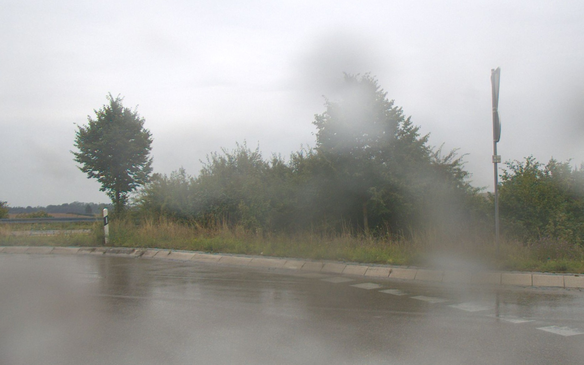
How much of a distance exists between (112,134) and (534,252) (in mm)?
19700

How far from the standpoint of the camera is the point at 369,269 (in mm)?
11181

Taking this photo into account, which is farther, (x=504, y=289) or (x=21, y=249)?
(x=21, y=249)

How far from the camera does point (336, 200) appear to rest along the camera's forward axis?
19.9 meters

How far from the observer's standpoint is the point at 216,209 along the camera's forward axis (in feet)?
71.7

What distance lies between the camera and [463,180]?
73.5 ft

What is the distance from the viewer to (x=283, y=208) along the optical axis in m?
21.4

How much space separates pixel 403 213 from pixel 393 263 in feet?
21.8

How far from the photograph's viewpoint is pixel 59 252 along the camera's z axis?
56.1 feet

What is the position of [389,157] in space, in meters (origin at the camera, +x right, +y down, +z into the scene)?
(3.35, -0.81, 19.72)

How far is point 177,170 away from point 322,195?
785 centimetres

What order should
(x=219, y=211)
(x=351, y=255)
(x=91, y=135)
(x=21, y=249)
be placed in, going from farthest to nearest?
(x=91, y=135) → (x=219, y=211) → (x=21, y=249) → (x=351, y=255)

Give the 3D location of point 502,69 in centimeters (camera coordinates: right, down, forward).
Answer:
(407, -209, 1106)

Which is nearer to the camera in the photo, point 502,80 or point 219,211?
point 502,80

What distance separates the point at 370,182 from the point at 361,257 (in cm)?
699

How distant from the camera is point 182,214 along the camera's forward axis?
23402mm

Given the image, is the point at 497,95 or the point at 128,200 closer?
the point at 497,95

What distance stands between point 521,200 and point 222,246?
9878mm

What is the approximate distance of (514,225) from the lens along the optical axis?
17.6 meters

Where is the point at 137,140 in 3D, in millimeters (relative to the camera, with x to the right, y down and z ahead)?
(-7114, -1845, 26882)

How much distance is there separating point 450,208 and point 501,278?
10514 mm

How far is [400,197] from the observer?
1732 centimetres

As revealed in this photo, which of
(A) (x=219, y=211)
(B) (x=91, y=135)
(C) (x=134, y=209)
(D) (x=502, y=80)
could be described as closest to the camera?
(D) (x=502, y=80)
